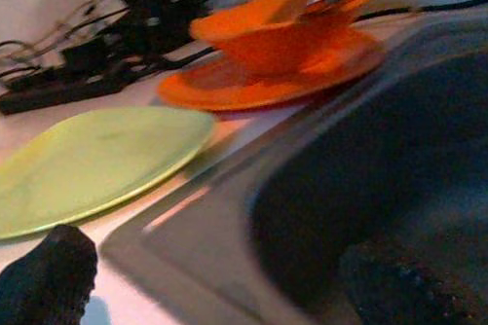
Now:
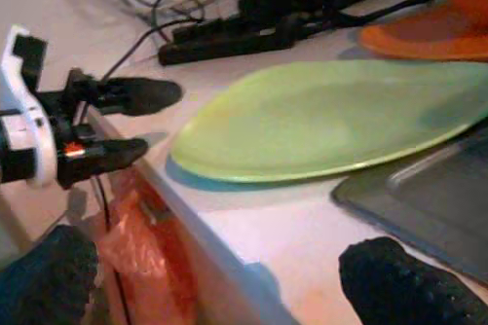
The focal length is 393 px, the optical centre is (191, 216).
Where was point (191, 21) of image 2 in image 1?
[29, 69]
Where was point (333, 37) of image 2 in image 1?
[156, 80]
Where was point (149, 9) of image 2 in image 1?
out of view
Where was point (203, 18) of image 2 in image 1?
[40, 66]
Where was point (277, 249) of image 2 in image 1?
hidden
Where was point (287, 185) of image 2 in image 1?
hidden
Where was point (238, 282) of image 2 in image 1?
out of view
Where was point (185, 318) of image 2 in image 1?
out of view
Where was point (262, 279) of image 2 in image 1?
out of view
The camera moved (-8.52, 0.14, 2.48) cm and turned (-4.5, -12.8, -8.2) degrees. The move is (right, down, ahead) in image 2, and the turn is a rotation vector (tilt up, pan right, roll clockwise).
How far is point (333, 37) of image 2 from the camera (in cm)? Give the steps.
Match in image 1: (156, 80)
Lens distortion: small
Corrected for the turn = (156, 80) rotated by (4.5, 12.8, 8.2) degrees = (267, 45)
Parallax in x = 267 − 333 = -66 px
Pixels from centre = 267 − 191 = 76 px
Depth = (focal length × move right − pixels from centre × move ahead) ÷ parallax = (393 × (-8.52) − 76 × 2.48) ÷ (-66) = (-3348.36 − 188.48) ÷ (-66) = -3536.84 ÷ (-66) = 53.6 cm
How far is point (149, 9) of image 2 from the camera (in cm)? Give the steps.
Match in image 1: out of view, so can't triangulate
Estimated depth ≈ 72.3 cm
